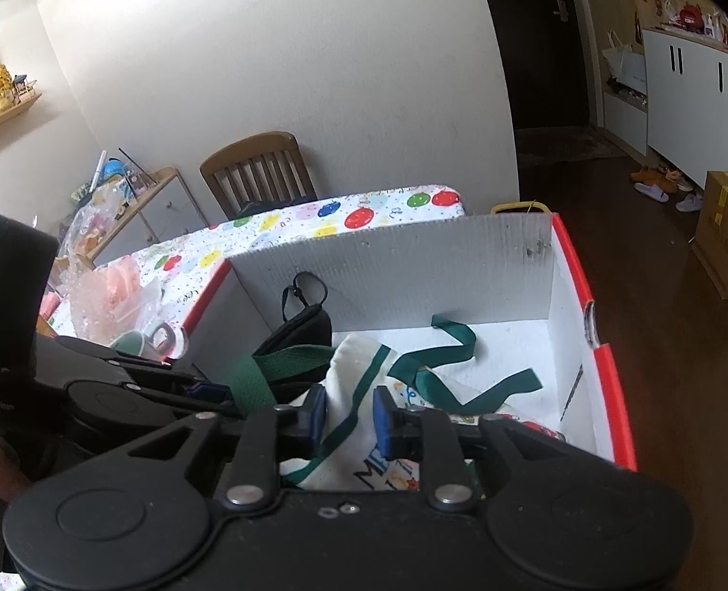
Query: Checking: how far is the point at x=651, y=265 from my camera right now?
Options: 1.155m | 2.158m | 0.618m | 0.331m
Result: 1.155m
Query: Which is the closer of the two, the point at x=559, y=145 or the point at x=355, y=325?
Options: the point at x=355, y=325 | the point at x=559, y=145
Result: the point at x=355, y=325
Query: Depth estimate for the point at x=331, y=394, please.
Options: 0.127m | 0.211m | 0.077m | 0.350m
Result: 0.127m
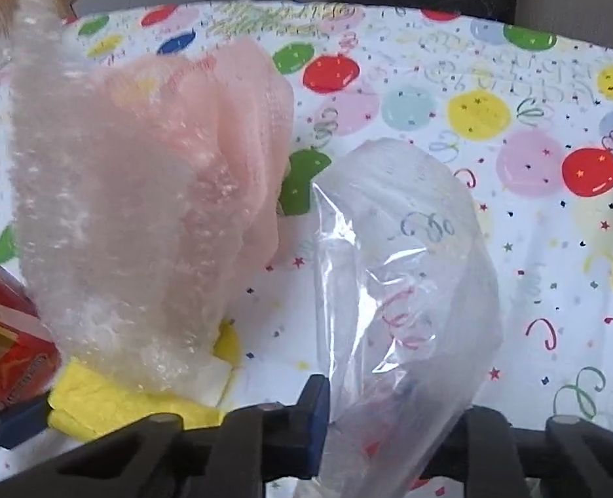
Query: Checking: how far is the point at x=563, y=120 from my camera right now?
Options: 0.274m | 0.168m | 0.445m | 0.103m
Result: 0.274m
Query: Which is the closer of the two, the point at x=221, y=147 or the point at x=4, y=210?
Options: the point at x=4, y=210 | the point at x=221, y=147
Result: the point at x=221, y=147
Query: Depth estimate for the point at x=73, y=287, please.
Options: 0.174m | 0.371m
Result: 0.174m
